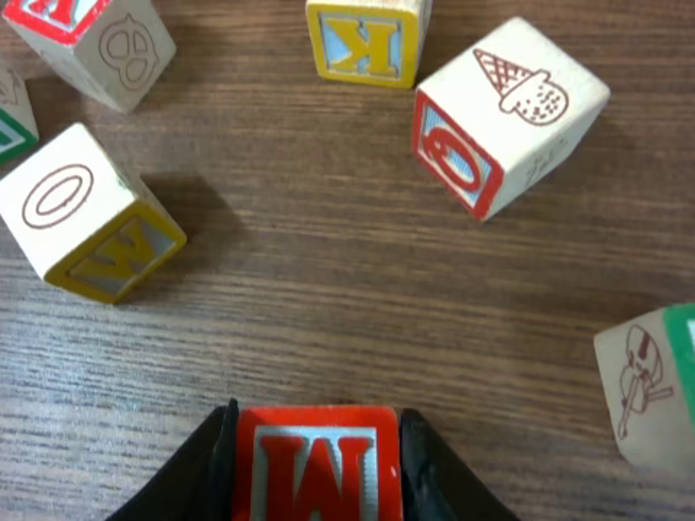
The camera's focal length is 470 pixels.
The spot at x=611, y=481 has a depth from the camera of 108 millimeters.
Measured from the camera, the spot at x=157, y=424 is 119 millimeters away.
The spot at x=358, y=300 sits 125 millimeters from the camera.
The actual distance between the spot at x=358, y=300 and the spot at x=688, y=249 is close to 84 millimeters.
From the viewpoint of this photo, the spot at x=235, y=174 is 140 millimeters away.
Taking depth into account, the spot at x=122, y=362 and the spot at x=611, y=481 are 123 millimeters apart.
As the crow flies, the spot at x=354, y=361 to the spot at x=157, y=424 is 54 millimeters.
The z-distance from the camera to the spot at x=122, y=362 is 125 millimeters.
